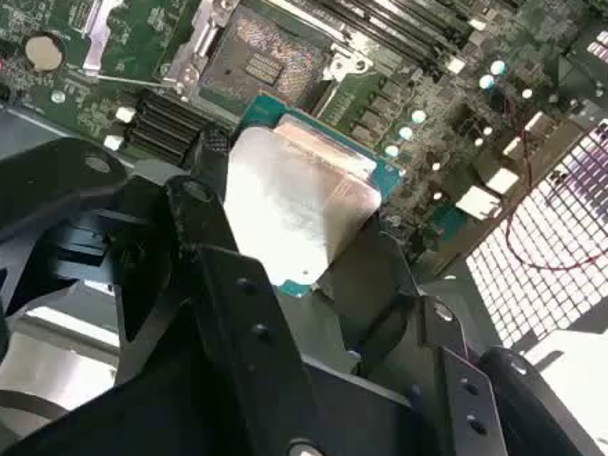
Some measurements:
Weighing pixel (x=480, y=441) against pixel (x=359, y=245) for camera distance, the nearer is pixel (x=480, y=441).
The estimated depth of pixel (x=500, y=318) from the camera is 12.1 inches.
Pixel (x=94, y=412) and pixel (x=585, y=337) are 9.1 inches apart.
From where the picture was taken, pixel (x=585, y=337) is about 9.5 inches away.
